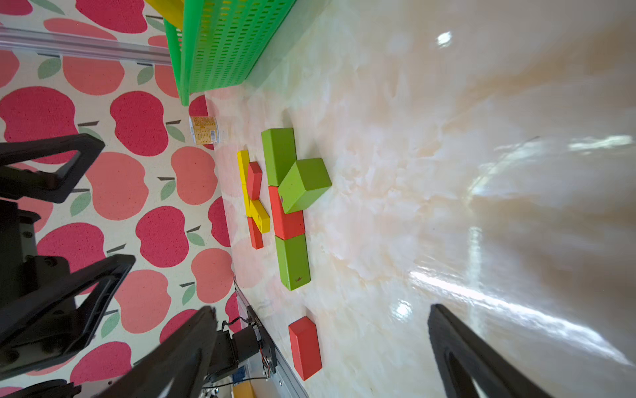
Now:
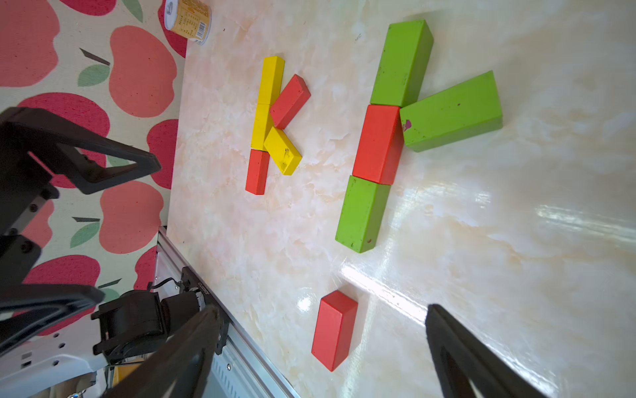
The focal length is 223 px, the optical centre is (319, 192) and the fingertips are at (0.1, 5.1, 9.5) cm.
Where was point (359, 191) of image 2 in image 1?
[279, 246]
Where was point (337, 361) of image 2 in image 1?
[308, 373]
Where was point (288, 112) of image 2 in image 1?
[253, 188]
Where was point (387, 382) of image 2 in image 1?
[341, 385]
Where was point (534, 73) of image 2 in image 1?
[332, 145]
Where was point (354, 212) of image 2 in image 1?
[281, 261]
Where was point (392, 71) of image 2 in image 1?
[269, 163]
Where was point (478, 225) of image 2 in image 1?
[342, 258]
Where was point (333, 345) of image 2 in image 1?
[301, 360]
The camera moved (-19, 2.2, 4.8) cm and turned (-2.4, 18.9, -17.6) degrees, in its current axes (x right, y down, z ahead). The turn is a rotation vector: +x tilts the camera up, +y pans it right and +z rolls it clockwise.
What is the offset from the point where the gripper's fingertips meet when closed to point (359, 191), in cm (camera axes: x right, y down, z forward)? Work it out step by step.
In image 1: (279, 246)
Lens distortion: small
Corrected for the turn = (279, 246) rotated by (2.4, -18.9, 17.6) degrees = (181, 214)
Disparity in x = 181 - 359 = -178 px
Pixels from centre = 181 - 319 = -138 px
Depth = (focal length · move right - pixels from centre · move ahead) / disparity = (223 · (-19) - (-138) · 4.8) / (-178) = (-4237 - (-662.4)) / (-178) = -3574.6 / (-178) = 20.1 cm
Right of the camera = (x - centre x) · depth / focal length = (359 - 319) · 20.1 / 223 = 3.6 cm
Down from the camera = (y - centre y) · depth / focal length = (191 - 192) · 20.1 / 223 = -0.1 cm
Offset = (right, down, depth) - fingertips = (3.6, -0.1, 20.1) - (0.1, 5.1, 9.5) = (3.5, -5.2, 10.6) cm
Would closing now pinch that exact spot? no
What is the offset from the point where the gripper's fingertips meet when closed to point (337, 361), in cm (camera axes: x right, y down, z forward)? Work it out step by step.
In image 1: (308, 373)
Lens distortion: small
Corrected for the turn = (308, 373) rotated by (2.4, -18.9, 17.6) degrees = (173, 354)
Disparity in x = 173 - 337 = -164 px
Pixels from centre = 173 - 319 = -146 px
Depth = (focal length · move right - pixels from centre · move ahead) / disparity = (223 · (-19) - (-146) · 4.8) / (-164) = (-4237 - (-700.8)) / (-164) = -3536.2 / (-164) = 21.6 cm
Right of the camera ≈ 1.7 cm
Down from the camera ≈ 15.3 cm
Offset = (right, down, depth) - fingertips = (1.7, 15.3, 21.6) - (0.1, 5.1, 9.5) = (1.6, 10.2, 12.1) cm
Would closing now pinch that exact spot? no
